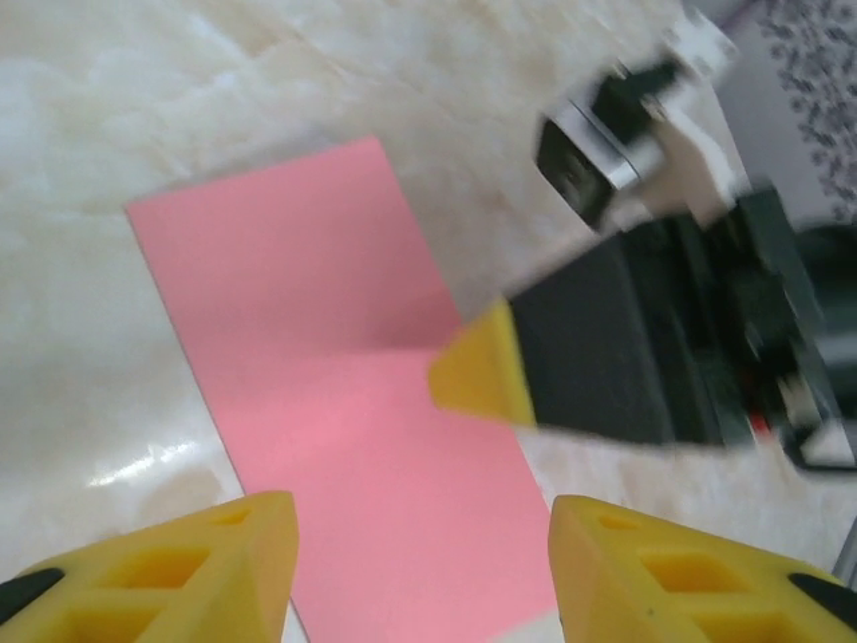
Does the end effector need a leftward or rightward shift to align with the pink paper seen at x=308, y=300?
Left.

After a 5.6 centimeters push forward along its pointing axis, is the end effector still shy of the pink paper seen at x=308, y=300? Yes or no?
Yes.

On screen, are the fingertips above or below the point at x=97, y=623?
Above.

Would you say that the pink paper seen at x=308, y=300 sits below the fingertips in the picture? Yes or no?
No.

